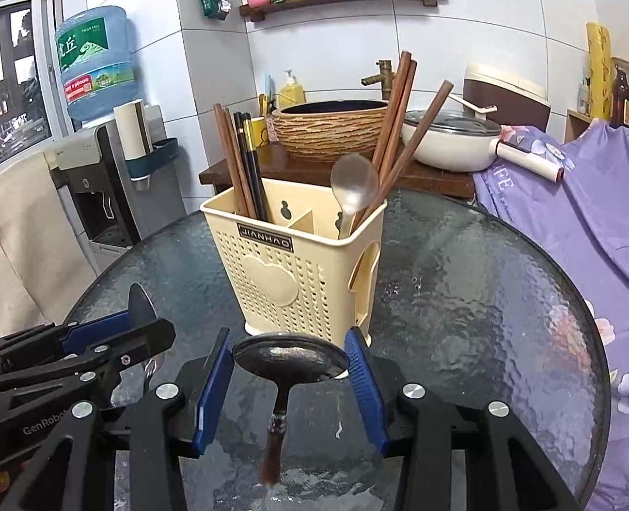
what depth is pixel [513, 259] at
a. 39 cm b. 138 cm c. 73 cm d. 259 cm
a
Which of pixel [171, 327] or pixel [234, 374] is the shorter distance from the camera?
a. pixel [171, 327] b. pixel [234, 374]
a
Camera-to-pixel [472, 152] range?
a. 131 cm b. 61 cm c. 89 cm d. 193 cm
b
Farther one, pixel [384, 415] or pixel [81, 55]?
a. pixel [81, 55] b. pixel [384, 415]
a
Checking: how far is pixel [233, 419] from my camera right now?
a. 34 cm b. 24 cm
b
